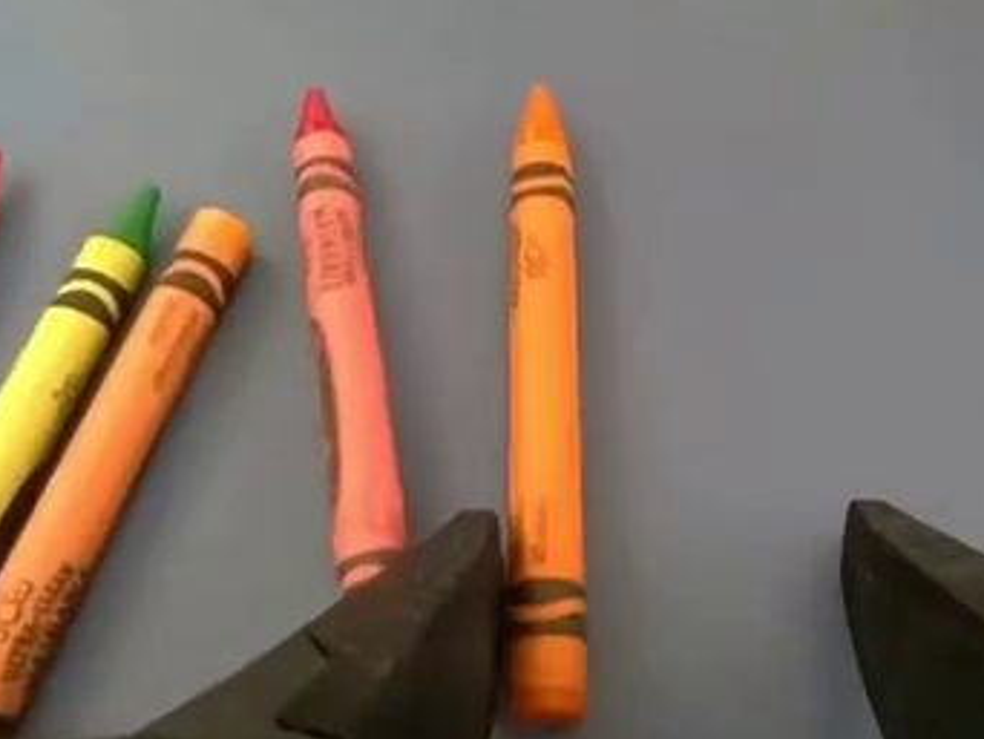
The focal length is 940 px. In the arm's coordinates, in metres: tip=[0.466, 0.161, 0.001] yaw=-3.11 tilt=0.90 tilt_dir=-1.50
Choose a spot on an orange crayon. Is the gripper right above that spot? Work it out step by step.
Orange crayon: pixel (545, 395)
Going straight down, the gripper lands at: (677, 569)
Error right in the picture ≈ -0.014 m
Error up in the picture ≈ 0.018 m
Picture right, in the arm's axes = (cos(yaw), sin(yaw)) = (cos(-3.11), sin(-3.11)) = (-1.000, -0.032)
Picture up, in the arm's axes = (-sin(yaw), cos(yaw)) = (0.032, -1.000)
Move = error right × picture right + error up × picture up = -0.014 × (-1.000, -0.032) + 0.018 × (0.032, -1.000) = (0.015, -0.018) m
Target = tip + move = (0.466, 0.161) + (0.015, -0.018) = (0.481, 0.143) m
Length of the move = √(0.015² + (-0.018)²) = 0.023 m
Lined up (within 0.02 m)? 0.023 ≥ 0.02, so no
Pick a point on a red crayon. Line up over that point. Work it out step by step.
Red crayon: pixel (343, 366)
Going straight down, the gripper lands at: (677, 569)
Error right in the picture ≈ -0.040 m
Error up in the picture ≈ 0.023 m
Picture right, in the arm's axes = (cos(yaw), sin(yaw)) = (cos(-3.11), sin(-3.11)) = (-1.000, -0.032)
Picture up, in the arm's axes = (-sin(yaw), cos(yaw)) = (0.032, -1.000)
Move = error right × picture right + error up × picture up = -0.040 × (-1.000, -0.032) + 0.023 × (0.032, -1.000) = (0.041, -0.022) m
Target = tip + move = (0.466, 0.161) + (0.041, -0.022) = (0.507, 0.139) m
Length of the move = √(0.041² + (-0.022)²) = 0.047 m
Already lined up (within 0.02 m)? 0.047 ≥ 0.02, so no
